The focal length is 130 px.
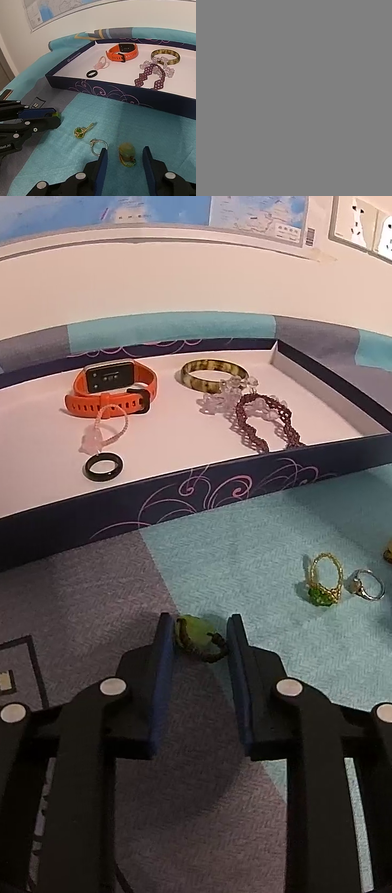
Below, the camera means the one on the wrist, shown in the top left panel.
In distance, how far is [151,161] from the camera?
0.270 ft

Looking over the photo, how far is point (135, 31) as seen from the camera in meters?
0.337

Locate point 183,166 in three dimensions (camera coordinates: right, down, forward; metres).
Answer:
(0.077, 0.062, 0.089)

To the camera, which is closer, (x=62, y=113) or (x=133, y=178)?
(x=133, y=178)

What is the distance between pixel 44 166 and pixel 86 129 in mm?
72

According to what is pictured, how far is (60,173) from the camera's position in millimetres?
124

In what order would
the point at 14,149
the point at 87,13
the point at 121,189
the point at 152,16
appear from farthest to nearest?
the point at 87,13
the point at 152,16
the point at 14,149
the point at 121,189

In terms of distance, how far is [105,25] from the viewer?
401 mm

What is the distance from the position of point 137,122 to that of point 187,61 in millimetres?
185

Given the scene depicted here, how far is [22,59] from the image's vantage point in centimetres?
98.4

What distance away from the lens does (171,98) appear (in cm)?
12.4

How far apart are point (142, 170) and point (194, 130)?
74 millimetres

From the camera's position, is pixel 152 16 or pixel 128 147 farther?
pixel 152 16

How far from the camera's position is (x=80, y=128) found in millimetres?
158

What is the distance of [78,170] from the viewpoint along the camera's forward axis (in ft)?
0.400

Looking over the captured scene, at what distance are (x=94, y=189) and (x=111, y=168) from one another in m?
0.055

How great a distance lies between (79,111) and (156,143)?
11.6 cm

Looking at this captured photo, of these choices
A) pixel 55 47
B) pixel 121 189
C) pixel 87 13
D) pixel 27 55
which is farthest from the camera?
pixel 27 55

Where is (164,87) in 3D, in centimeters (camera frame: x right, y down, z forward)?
(9.6, -1.9, 17.6)

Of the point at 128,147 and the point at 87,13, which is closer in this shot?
the point at 128,147

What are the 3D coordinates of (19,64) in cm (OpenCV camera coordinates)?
(-78.0, -34.8, 110.0)

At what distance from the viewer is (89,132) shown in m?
0.155

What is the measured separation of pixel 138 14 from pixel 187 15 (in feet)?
0.450
